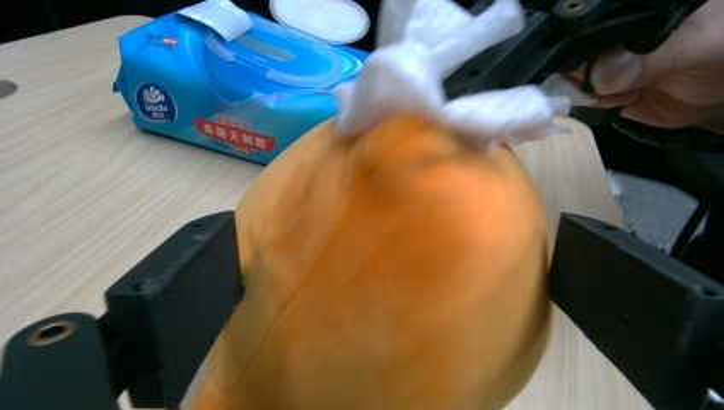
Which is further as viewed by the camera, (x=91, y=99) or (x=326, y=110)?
(x=91, y=99)

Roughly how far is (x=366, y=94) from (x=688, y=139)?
0.22m

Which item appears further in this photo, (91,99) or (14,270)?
(91,99)

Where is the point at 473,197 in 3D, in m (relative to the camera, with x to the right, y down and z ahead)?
(0.027, -0.002, 0.089)

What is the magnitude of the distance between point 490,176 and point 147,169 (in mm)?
240

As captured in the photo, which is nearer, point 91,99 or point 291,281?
point 291,281

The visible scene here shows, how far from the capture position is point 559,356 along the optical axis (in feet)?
0.59

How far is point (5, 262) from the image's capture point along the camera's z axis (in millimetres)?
185

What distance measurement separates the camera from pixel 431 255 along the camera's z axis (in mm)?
85

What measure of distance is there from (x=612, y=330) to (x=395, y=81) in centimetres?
7.1

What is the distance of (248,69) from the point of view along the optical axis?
24.6cm

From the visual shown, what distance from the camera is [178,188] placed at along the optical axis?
24.1 centimetres

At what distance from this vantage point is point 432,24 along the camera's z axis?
9.8 centimetres

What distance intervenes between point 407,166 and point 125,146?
0.26 metres

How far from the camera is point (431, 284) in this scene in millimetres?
85

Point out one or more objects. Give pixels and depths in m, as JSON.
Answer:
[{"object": "fruit", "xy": [385, 265], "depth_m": 0.079}, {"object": "wipe", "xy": [400, 79], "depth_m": 0.088}, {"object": "pack", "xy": [231, 84], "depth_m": 0.237}]

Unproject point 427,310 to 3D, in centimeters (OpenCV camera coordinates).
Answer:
(1.5, 2.3, 8.2)

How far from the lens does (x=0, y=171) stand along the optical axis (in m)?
0.23
